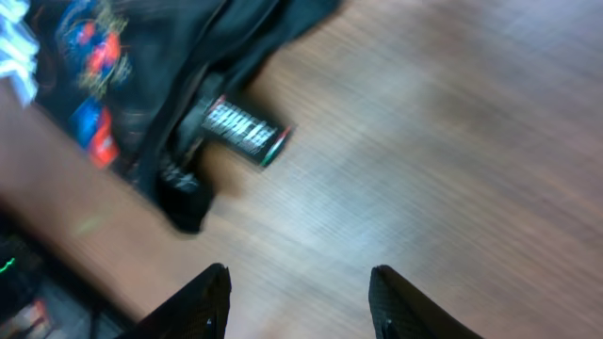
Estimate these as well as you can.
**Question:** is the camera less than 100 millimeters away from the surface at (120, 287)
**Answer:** Nope

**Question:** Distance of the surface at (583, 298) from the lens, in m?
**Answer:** 0.134 meters

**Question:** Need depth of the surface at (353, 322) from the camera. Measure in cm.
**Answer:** 19.1 centimeters

